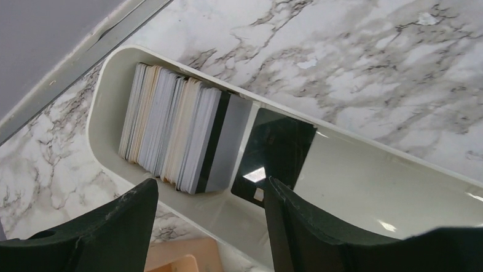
the smooth off-white tray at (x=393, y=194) depth along approach from the jaw tips	2.4 centimetres
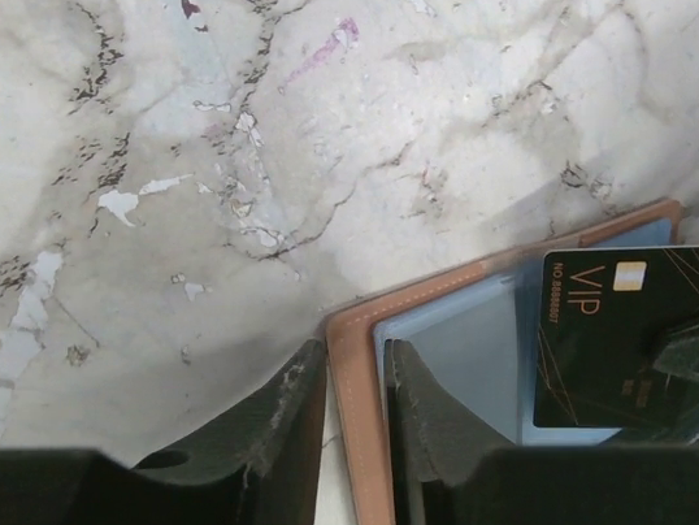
the dark credit card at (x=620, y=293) depth along approach from the jaw tips	3.1 centimetres
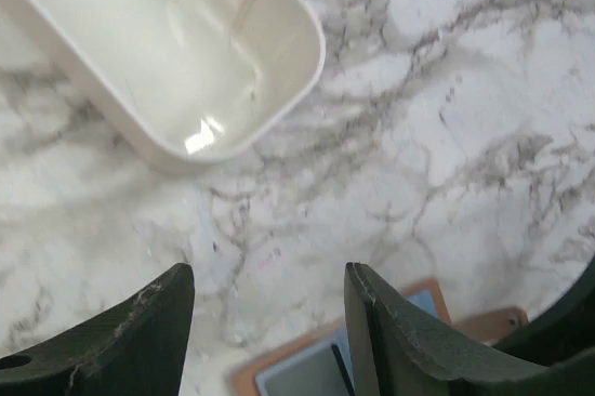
the white tray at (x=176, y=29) depth along approach from the jaw tips	18.9 centimetres
